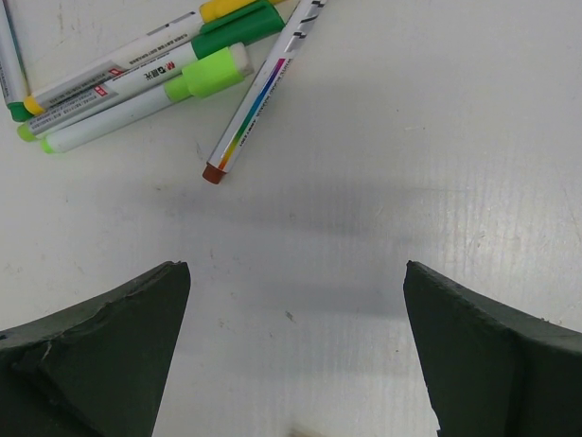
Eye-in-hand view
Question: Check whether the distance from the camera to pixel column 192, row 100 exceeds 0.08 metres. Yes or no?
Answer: Yes

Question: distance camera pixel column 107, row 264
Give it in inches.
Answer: 7.5 inches

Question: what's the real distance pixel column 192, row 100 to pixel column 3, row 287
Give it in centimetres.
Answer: 14.8 centimetres

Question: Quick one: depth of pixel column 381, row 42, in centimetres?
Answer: 16.3 centimetres

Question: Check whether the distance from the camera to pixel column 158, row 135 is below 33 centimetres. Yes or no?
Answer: Yes

